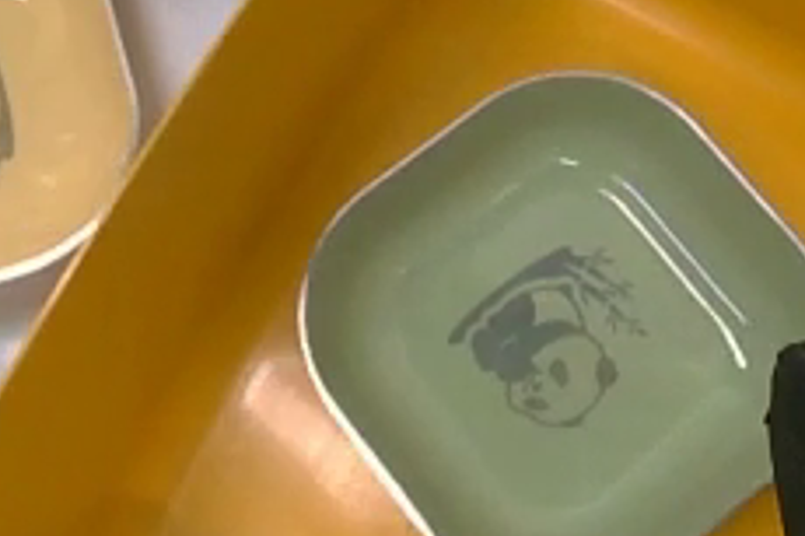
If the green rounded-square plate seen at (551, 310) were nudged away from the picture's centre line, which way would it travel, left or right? right
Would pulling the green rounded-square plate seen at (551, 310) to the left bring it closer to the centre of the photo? yes
